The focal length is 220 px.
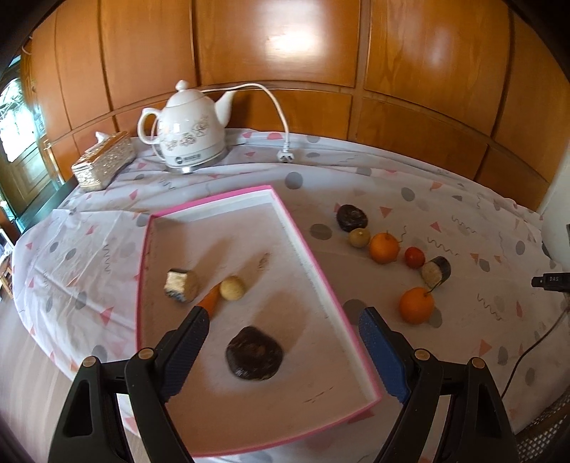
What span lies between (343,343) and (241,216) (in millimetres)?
216

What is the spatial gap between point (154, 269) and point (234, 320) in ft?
0.426

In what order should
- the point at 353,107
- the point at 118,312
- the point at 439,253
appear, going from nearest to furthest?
1. the point at 118,312
2. the point at 439,253
3. the point at 353,107

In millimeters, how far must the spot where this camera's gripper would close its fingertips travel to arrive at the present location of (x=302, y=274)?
116

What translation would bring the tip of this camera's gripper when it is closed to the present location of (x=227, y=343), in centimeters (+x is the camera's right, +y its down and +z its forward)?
(-5.2, 5.5, 6.0)

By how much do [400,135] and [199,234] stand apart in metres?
0.483

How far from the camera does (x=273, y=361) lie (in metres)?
0.158

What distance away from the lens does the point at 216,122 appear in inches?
15.08

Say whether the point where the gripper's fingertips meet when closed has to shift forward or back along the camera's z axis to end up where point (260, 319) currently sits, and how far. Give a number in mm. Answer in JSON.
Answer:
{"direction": "forward", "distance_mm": 77}

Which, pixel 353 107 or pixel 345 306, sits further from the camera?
pixel 353 107

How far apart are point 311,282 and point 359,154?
0.350 m

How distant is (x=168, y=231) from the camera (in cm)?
28.9

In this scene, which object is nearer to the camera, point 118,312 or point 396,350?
point 396,350

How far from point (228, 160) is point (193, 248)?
25.3 cm

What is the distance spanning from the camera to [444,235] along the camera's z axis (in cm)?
30.8

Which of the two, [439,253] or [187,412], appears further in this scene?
[439,253]

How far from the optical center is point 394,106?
37.0 centimetres

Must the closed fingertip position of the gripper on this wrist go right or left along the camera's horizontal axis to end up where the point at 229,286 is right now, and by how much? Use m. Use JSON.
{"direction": "left", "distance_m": 0.052}

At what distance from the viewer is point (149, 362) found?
6.2 cm

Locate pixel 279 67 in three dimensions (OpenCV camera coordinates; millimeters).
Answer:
(-9, -399, 362)

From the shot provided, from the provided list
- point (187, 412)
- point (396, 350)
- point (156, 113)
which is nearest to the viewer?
point (396, 350)

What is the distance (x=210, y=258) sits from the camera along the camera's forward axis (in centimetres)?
25.8

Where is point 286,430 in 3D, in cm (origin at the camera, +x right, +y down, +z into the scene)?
(0.3, 15.2, 13.6)

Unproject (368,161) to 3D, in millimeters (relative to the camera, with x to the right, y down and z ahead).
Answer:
(185, -188, 424)

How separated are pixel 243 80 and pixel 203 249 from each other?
414mm

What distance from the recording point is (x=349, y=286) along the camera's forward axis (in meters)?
0.238

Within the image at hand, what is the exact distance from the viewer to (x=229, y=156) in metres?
0.452
